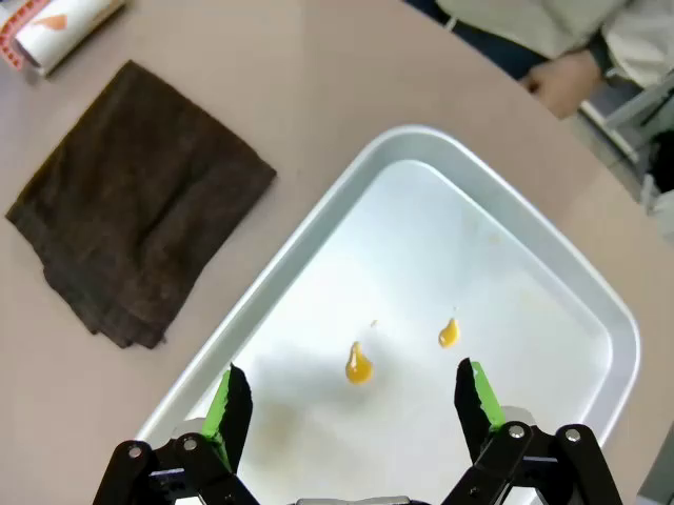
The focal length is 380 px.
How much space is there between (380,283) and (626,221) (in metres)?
0.264

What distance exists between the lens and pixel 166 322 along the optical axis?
0.760ft

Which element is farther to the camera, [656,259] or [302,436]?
[656,259]

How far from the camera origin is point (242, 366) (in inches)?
9.22

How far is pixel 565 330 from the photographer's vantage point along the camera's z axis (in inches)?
10.68

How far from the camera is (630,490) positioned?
25.0 centimetres

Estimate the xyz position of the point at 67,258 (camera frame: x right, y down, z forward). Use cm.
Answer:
(-18.4, -0.1, 21.7)

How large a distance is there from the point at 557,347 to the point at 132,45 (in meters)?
0.439

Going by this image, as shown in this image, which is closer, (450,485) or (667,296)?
(450,485)

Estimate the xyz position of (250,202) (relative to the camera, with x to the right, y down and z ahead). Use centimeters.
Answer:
(-5.8, -3.8, 24.9)

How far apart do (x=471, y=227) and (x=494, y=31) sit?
0.276 m

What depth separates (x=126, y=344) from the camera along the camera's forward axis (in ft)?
0.737

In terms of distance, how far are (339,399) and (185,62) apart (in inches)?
11.12

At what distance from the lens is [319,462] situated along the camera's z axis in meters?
0.231

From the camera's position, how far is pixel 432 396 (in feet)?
0.816

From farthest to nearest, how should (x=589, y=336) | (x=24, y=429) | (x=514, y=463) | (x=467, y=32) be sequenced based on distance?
(x=467, y=32) → (x=589, y=336) → (x=24, y=429) → (x=514, y=463)

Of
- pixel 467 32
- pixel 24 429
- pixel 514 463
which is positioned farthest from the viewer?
pixel 467 32

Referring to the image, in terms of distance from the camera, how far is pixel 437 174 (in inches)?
10.76

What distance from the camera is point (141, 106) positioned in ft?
0.813

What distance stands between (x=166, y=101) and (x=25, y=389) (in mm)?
245

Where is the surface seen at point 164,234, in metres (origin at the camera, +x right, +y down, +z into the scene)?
(-0.112, -0.017, 0.231)

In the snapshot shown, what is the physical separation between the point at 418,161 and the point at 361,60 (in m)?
0.102
